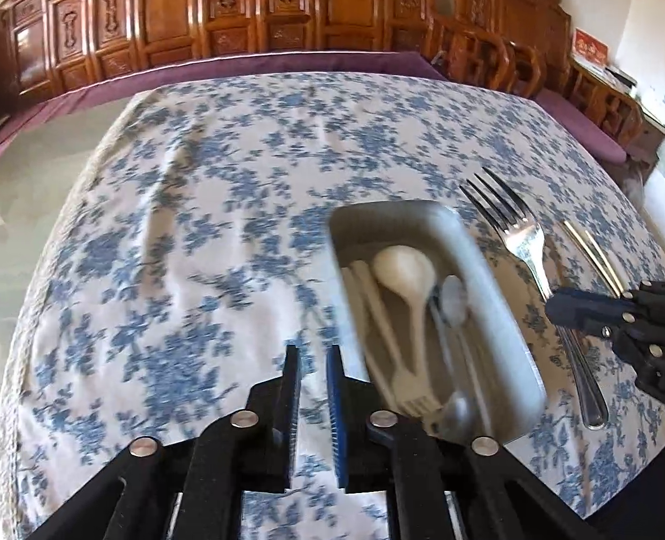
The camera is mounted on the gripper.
(1) If I'm looking through this camera, how far away is the surface at (x=250, y=172)?
a: 0.230 metres
b: 0.604 metres
c: 0.373 metres
d: 0.142 metres
Solution: c: 0.373 metres
(2) If I'm looking through this camera, how far away is the surface at (x=500, y=403)?
a: 0.084 metres
b: 0.138 metres
c: 0.226 metres
Solution: c: 0.226 metres
(3) If I'm looking through this camera, how far away is the surface at (x=325, y=29)?
a: 0.311 metres
b: 1.019 metres
c: 0.172 metres
d: 0.563 metres
Solution: b: 1.019 metres
(4) If I'm looking through this camera, how far away is the surface at (x=198, y=287)?
a: 0.386 metres
b: 0.273 metres
Solution: b: 0.273 metres
(5) If I'm looking through this camera, how far away is the surface at (x=84, y=42)?
a: 0.811 metres
b: 1.749 metres
Solution: a: 0.811 metres
(6) If I'm looking through this camera, how far away is the surface at (x=421, y=446)?
a: 0.068 metres
b: 0.125 metres
Solution: a: 0.068 metres
(7) Work out how far the surface at (x=335, y=525) is from the camera's viewpoint.
a: 0.170 metres
b: 0.331 metres
Solution: a: 0.170 metres
